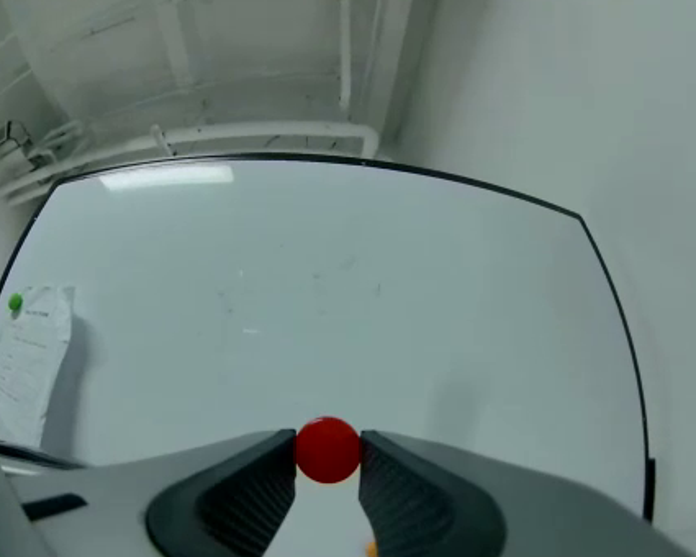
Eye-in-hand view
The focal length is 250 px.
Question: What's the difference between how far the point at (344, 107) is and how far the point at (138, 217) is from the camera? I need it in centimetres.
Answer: about 114.3 centimeters

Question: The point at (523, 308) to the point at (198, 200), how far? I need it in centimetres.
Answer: about 47.8 centimeters

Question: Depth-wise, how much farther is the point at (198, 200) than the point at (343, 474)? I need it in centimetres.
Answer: about 22.4 centimeters

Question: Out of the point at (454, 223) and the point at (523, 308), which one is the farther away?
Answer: the point at (454, 223)

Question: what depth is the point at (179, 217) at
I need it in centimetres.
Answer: about 29.0 centimeters

